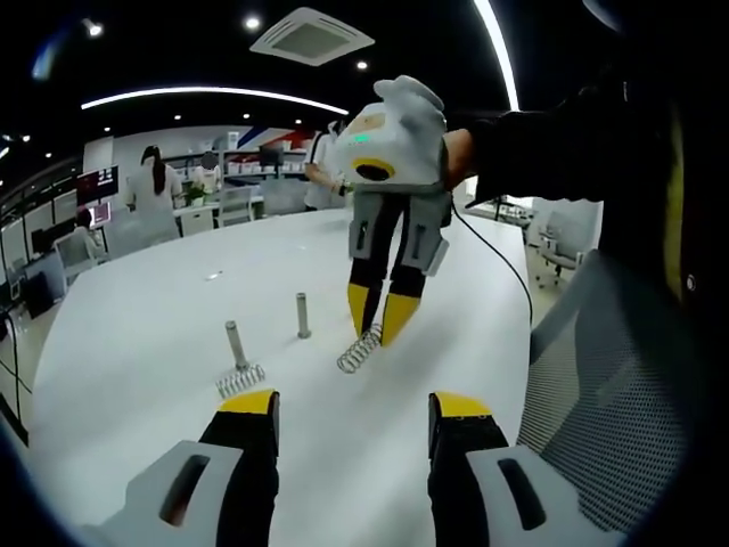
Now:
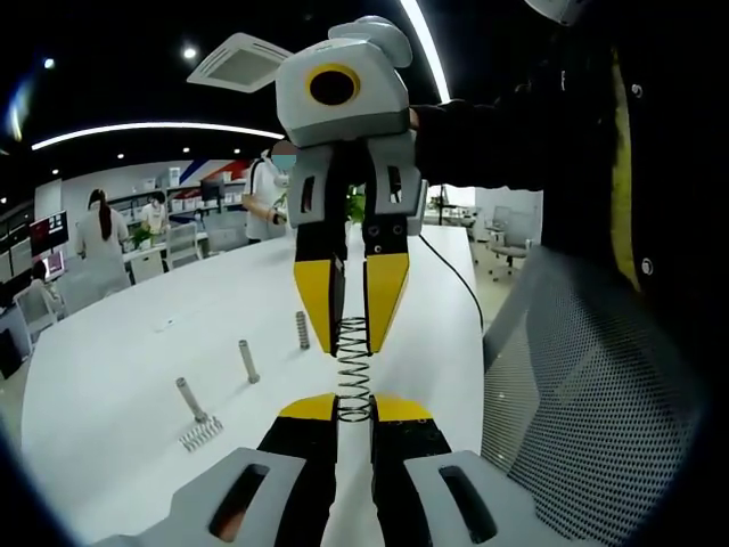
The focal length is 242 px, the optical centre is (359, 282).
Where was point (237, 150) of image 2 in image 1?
[299, 121]
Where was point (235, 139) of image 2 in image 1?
[297, 110]
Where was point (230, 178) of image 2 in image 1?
[290, 147]
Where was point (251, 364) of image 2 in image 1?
[304, 319]
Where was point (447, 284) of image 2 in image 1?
[501, 276]
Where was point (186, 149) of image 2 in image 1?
[246, 116]
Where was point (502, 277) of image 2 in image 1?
[549, 285]
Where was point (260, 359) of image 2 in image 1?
[313, 316]
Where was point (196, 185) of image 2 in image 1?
[255, 150]
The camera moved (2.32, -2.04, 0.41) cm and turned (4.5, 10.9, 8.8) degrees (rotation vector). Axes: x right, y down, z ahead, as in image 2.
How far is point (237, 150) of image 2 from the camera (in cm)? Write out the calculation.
In image 1: (299, 121)
Lens distortion: too large to triangulate
Depth by eye ~ 491.0 cm
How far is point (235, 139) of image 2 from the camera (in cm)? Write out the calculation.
In image 1: (297, 110)
Lens distortion: too large to triangulate
Depth by eye ~ 455.0 cm
